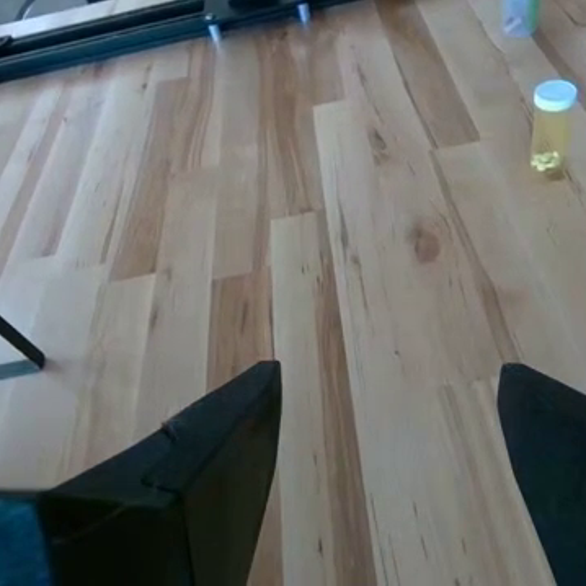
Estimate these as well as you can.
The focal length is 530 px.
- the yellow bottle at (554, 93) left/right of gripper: right
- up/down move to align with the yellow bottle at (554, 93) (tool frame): 6.3 cm up
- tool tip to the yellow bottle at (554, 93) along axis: 27.8 cm
